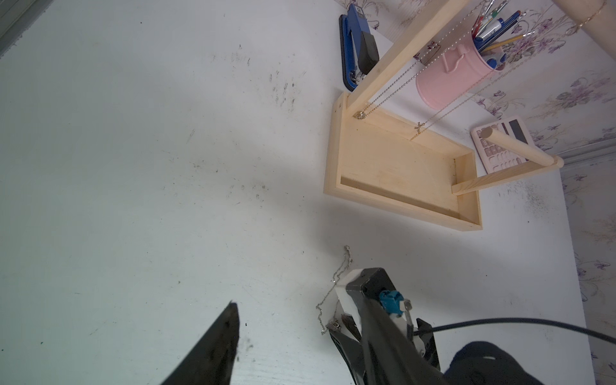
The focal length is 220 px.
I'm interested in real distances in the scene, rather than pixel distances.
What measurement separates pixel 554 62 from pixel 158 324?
0.824 metres

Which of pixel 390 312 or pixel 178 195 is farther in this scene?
pixel 178 195

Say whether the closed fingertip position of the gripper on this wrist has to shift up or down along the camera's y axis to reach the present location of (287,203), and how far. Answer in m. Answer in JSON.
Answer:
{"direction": "up", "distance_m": 0.033}

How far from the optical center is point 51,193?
0.210m

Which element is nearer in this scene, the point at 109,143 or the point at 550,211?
the point at 109,143

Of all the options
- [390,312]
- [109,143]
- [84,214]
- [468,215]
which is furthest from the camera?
[468,215]

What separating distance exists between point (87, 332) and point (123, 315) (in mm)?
27

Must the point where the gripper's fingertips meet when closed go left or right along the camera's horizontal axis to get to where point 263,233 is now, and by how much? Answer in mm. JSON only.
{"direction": "left", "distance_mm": 52}

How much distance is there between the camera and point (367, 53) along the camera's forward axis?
34.3 cm

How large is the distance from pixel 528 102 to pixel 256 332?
79.0 centimetres

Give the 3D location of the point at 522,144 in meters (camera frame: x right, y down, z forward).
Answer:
(0.283, -0.055, 0.280)

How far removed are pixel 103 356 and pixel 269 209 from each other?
20.3 centimetres

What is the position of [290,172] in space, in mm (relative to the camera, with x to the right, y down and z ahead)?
(-20, -23, 310)

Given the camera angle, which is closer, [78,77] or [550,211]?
[78,77]

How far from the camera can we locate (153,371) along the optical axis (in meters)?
0.208

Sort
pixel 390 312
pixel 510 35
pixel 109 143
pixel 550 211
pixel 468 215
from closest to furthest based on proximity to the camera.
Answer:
pixel 390 312, pixel 109 143, pixel 468 215, pixel 510 35, pixel 550 211

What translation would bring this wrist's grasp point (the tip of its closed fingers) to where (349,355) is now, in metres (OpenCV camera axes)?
(0.047, 0.110, 0.128)

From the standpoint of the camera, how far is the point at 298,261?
285 mm

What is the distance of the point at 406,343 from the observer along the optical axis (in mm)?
70

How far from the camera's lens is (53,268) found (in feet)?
0.652

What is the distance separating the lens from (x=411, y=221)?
376 millimetres

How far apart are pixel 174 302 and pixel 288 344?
5.38 inches

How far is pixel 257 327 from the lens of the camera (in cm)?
25.0

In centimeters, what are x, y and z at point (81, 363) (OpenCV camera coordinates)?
(-19.8, 14.4, 19.2)

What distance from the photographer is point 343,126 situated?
12.50 inches

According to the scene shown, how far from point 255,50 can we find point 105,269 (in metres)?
0.324

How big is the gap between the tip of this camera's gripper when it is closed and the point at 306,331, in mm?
208
